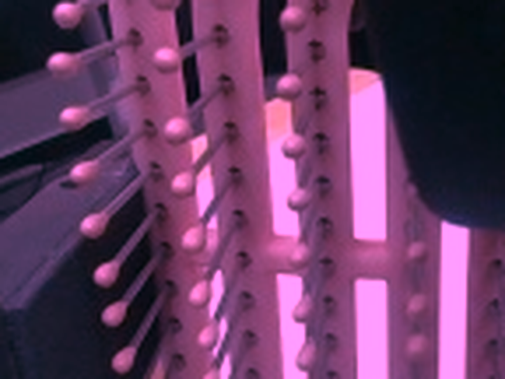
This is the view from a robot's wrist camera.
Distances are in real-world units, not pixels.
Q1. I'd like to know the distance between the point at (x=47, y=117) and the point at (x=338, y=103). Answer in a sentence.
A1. It comes to 1874 mm.

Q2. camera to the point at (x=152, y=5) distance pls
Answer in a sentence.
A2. I'd say 87 mm.

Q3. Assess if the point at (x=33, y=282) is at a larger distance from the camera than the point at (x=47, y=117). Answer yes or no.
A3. no

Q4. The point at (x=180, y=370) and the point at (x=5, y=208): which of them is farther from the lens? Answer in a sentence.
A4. The point at (x=5, y=208) is further.

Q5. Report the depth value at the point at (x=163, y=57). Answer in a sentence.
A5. That's 88 mm.

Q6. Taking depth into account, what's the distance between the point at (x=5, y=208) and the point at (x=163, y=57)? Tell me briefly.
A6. roughly 2143 mm

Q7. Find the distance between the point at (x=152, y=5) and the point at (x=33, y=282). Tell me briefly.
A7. Best guess: 32 mm.

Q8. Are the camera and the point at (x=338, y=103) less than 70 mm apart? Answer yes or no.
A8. no

